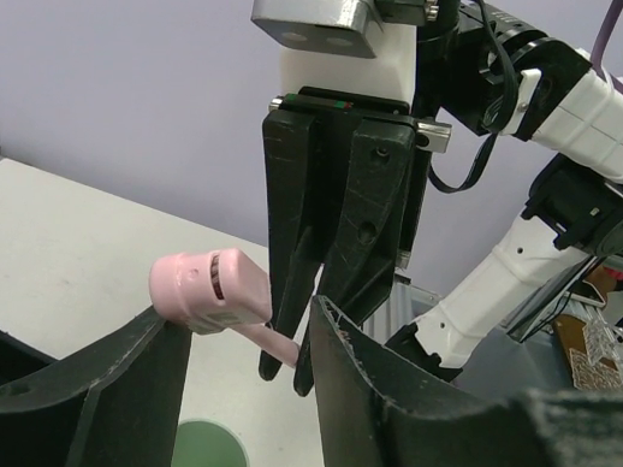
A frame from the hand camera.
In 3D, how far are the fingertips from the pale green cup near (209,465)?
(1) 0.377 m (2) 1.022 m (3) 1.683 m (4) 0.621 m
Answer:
(1)
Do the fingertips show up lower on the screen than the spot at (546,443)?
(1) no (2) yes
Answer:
(1)
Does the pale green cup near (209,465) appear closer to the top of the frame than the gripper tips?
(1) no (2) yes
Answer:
(1)
